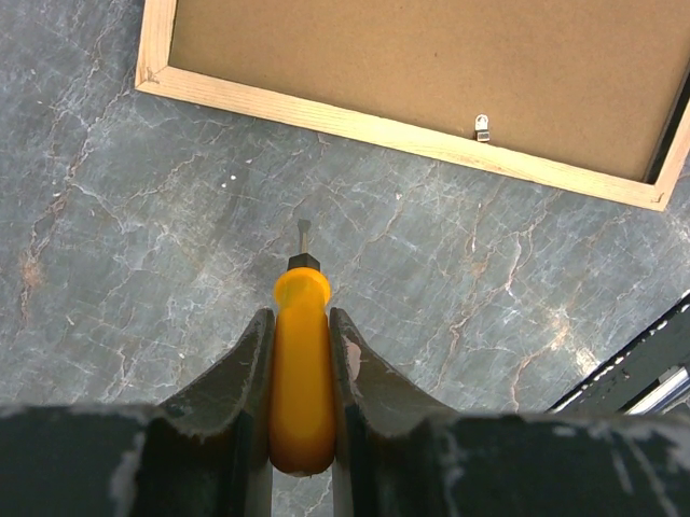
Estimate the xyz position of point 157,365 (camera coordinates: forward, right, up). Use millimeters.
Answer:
(298, -124, -71)

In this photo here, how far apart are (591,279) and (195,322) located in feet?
0.918

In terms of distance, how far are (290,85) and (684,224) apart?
29.8 centimetres

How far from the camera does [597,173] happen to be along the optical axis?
0.309 metres

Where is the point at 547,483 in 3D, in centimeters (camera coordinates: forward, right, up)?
(3.2, 1.4, -1.5)

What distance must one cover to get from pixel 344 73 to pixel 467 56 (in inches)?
2.87

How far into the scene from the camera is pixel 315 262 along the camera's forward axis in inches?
6.53

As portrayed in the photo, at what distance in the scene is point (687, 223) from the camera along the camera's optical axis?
352 millimetres

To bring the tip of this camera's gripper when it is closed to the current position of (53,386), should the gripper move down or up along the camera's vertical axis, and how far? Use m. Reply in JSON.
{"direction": "down", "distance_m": 0.064}

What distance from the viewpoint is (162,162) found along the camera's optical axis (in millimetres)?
265

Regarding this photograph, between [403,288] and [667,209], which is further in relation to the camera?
[667,209]

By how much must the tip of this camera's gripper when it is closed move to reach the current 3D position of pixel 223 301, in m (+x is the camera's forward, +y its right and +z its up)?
(0.147, -0.065, -0.008)

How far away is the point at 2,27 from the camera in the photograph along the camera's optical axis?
0.230 meters

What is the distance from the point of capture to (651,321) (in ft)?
1.215

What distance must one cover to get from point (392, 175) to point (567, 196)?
12.4 centimetres

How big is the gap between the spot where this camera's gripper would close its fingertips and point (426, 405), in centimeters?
7.6

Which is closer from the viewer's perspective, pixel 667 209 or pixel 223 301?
pixel 223 301

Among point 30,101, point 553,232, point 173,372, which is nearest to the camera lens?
point 30,101

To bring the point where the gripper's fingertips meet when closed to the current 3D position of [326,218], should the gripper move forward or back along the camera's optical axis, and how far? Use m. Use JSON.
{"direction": "forward", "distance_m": 0.147}

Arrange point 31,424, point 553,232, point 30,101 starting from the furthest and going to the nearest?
point 553,232
point 30,101
point 31,424

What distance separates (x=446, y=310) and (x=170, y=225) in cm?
19.3

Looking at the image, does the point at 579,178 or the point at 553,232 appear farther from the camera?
the point at 553,232

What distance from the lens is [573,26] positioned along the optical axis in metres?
0.284

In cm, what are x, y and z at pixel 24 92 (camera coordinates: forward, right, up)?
(24.0, -17.5, 9.1)

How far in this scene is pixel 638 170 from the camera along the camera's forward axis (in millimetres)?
320

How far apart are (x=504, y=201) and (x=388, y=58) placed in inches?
4.80

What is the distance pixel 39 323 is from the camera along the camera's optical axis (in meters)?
0.275
